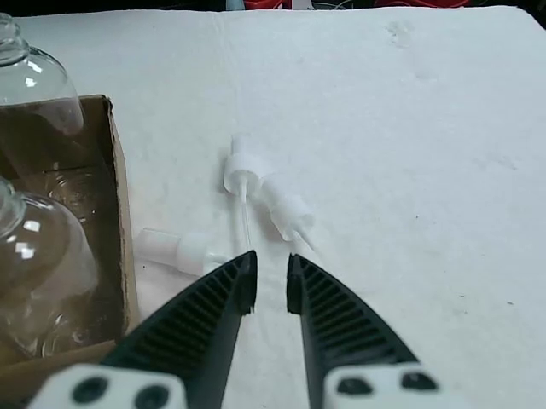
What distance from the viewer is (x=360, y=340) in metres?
0.09

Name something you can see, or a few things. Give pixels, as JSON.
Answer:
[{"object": "box wall", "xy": [120, 196]}]

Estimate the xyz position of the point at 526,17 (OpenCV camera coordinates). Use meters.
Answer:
(0.300, -0.229, 0.467)

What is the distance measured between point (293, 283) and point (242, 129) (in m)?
0.20

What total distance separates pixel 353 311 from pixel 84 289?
0.14 metres

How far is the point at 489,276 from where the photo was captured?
0.24m

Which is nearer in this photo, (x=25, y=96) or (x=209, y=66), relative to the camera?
(x=25, y=96)

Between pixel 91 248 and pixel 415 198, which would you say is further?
pixel 415 198

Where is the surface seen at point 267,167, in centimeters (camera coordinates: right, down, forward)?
(-1.0, -2.6, 26.9)

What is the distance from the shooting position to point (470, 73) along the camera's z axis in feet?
1.25

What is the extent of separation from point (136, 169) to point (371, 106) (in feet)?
0.66

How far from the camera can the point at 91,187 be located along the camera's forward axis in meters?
0.25

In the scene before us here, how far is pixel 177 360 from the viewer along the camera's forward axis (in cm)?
8.4

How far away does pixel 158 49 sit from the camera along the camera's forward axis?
14.05 inches

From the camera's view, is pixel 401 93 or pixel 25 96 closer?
pixel 25 96

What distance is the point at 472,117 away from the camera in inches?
13.30

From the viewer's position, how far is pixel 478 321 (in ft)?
0.73

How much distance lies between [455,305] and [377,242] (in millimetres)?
57
